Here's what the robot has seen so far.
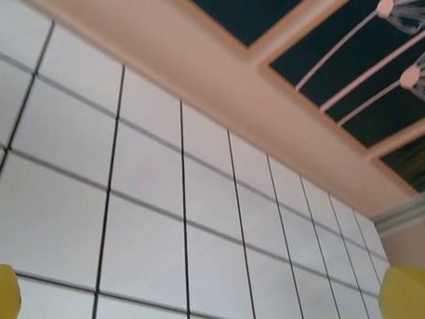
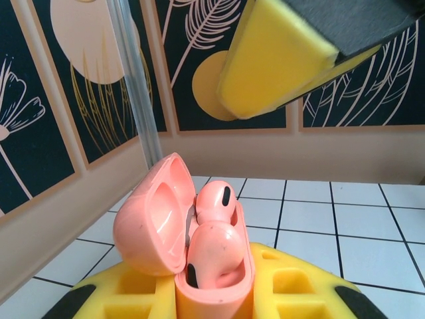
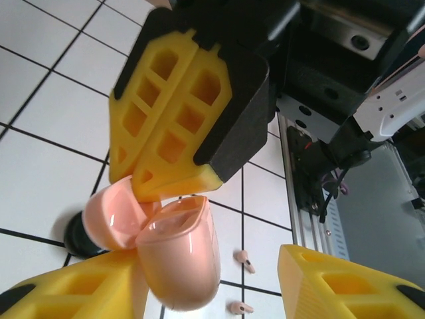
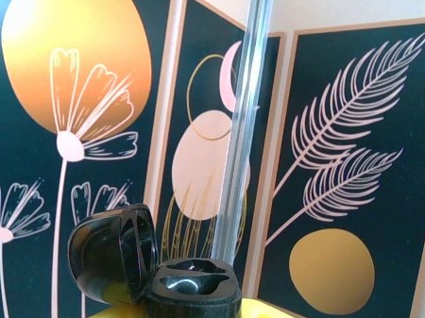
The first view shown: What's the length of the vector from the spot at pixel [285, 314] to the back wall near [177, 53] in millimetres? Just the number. 374
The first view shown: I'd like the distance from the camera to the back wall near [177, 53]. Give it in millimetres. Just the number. 516
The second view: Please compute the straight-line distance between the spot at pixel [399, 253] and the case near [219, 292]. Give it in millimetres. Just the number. 459
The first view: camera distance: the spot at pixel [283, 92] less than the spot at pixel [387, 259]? yes
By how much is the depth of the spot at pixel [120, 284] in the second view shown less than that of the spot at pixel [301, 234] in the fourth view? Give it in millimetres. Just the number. 760
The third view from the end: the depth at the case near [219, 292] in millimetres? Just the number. 61
